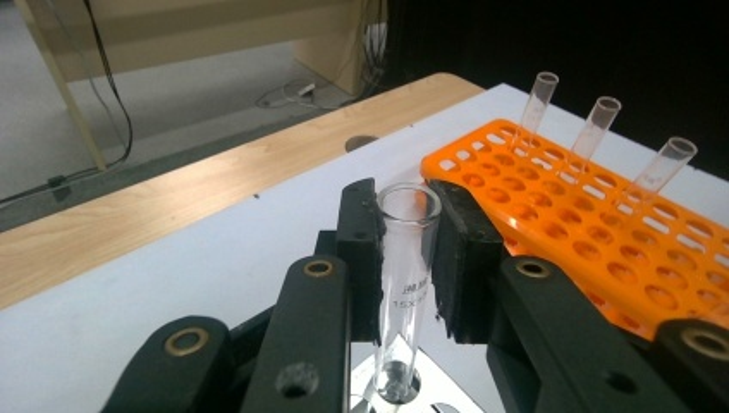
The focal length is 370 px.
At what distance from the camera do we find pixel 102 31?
1.114 metres

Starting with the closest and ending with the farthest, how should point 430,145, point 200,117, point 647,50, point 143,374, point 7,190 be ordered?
point 143,374
point 430,145
point 647,50
point 7,190
point 200,117

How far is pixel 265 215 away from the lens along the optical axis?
307 millimetres

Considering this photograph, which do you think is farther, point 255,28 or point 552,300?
point 255,28

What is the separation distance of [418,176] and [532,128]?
0.109 m

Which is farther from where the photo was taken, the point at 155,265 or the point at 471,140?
the point at 471,140

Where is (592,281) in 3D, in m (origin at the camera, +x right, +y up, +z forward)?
(0.139, -0.045, 0.225)

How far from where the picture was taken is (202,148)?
1478 mm

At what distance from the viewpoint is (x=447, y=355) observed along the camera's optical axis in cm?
23.2

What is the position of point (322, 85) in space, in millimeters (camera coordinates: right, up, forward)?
(-218, 630, 1938)

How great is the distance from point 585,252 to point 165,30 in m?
1.405

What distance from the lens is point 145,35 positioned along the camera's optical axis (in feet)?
3.910

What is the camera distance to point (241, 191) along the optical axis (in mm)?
357

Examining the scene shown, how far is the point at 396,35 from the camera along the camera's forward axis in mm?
1322

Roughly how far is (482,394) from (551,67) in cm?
107.9

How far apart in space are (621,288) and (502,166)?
0.122 metres

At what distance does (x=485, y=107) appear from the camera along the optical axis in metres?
0.474

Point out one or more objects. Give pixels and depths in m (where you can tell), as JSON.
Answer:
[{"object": "clear glass tube", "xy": [408, 265]}, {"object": "orange rack", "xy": [604, 250], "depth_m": 0.239}]
